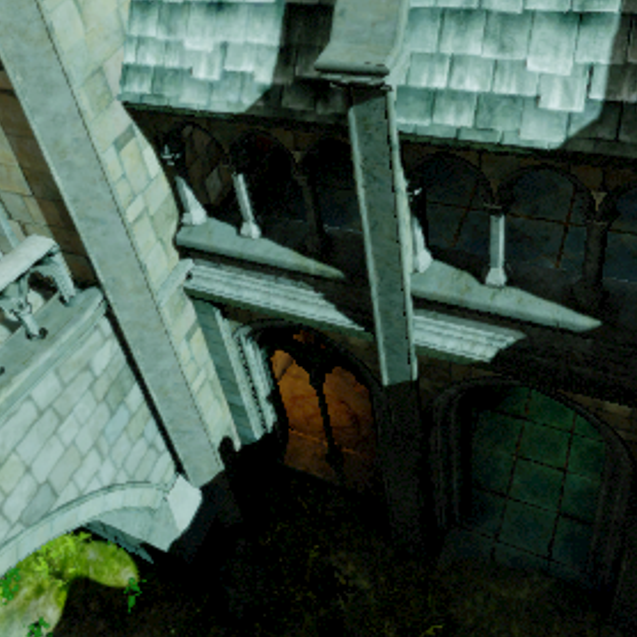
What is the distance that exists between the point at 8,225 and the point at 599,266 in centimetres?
707

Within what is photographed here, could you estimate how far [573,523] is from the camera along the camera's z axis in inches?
535

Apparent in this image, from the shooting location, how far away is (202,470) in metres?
12.3

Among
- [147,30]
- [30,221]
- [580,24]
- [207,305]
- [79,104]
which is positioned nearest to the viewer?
[580,24]

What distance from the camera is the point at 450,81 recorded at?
692cm

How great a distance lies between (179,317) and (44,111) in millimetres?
4503

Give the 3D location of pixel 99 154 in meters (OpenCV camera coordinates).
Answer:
(-2.39, -1.79, 7.59)

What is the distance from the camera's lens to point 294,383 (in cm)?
1528

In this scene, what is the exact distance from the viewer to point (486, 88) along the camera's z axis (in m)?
6.82

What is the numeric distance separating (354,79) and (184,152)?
3509 millimetres

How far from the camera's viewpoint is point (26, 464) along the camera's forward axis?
893cm

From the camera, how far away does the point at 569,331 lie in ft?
28.3

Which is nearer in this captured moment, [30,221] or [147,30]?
[147,30]

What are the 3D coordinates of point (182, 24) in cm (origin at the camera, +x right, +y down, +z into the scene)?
(-157, -340, 786)

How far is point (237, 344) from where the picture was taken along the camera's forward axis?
11888 millimetres

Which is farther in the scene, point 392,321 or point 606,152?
point 392,321

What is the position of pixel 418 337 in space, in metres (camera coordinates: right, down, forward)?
(1.19, 0.15, 9.62)

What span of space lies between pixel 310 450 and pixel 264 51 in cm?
838

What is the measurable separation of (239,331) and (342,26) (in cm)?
593

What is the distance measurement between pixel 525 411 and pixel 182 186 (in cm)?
845

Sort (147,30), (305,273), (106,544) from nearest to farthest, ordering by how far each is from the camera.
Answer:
(147,30) < (305,273) < (106,544)

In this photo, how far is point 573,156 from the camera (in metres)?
6.79

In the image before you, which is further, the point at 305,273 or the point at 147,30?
the point at 305,273
